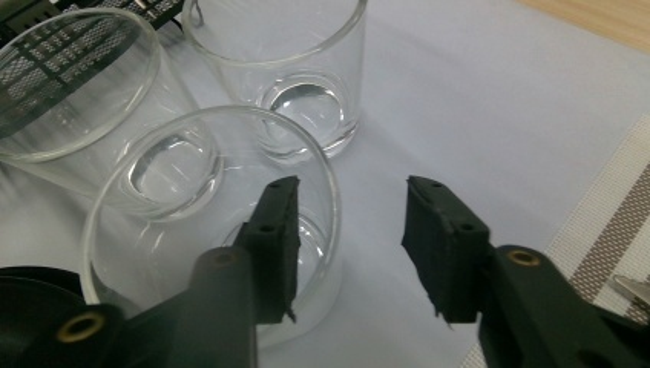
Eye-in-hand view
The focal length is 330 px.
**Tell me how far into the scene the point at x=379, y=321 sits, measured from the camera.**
15.2 centimeters

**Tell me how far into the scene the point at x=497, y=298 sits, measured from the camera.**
6.5 centimeters

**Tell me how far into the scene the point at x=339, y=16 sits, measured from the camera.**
19.0 centimeters

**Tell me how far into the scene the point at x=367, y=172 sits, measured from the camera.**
18.4 centimeters

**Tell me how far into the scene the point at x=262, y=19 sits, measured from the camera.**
18.6 centimeters

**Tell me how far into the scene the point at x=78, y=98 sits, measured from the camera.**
15.2 centimeters

